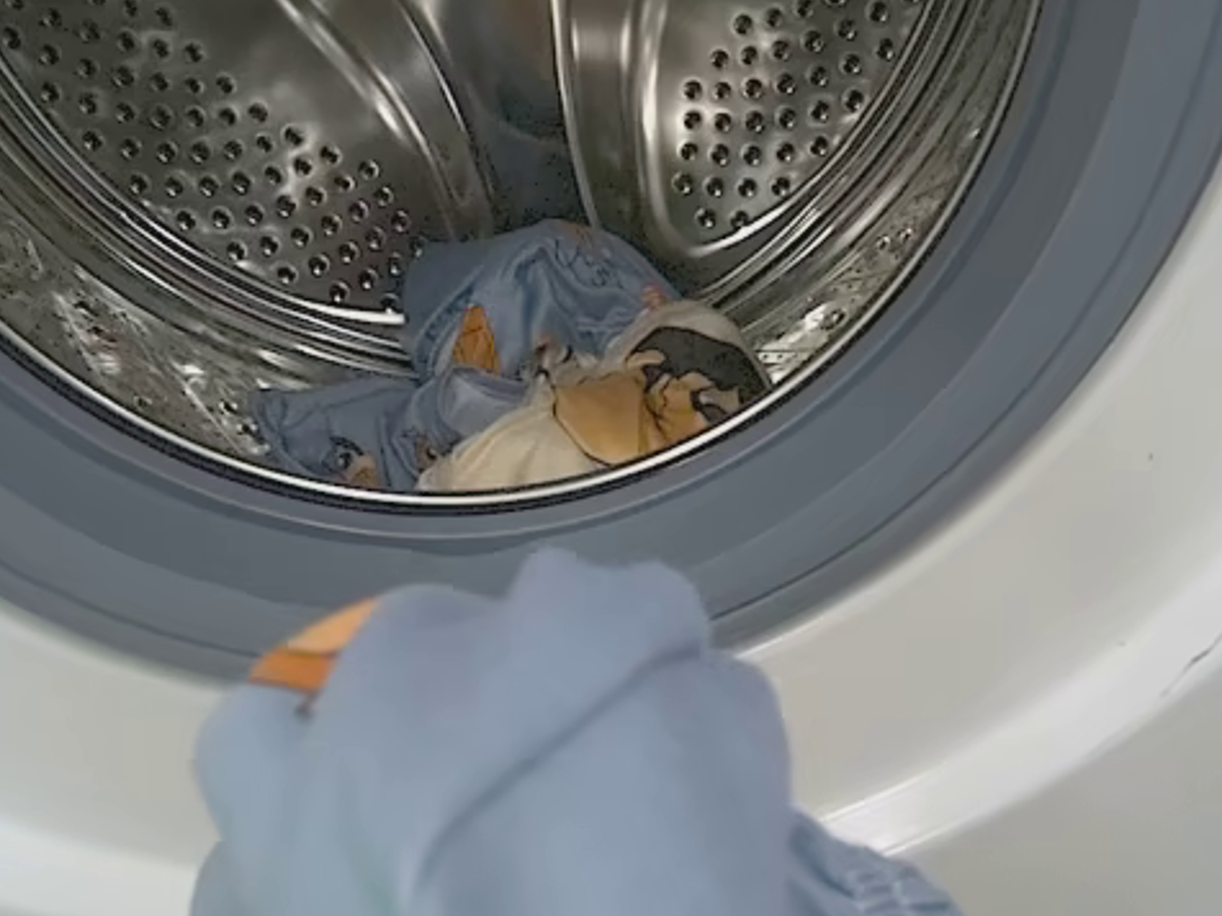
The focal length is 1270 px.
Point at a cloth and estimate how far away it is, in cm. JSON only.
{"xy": [544, 304], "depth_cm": 54.6}
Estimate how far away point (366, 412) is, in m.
0.56
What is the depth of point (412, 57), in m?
0.55
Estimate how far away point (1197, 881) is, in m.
0.37
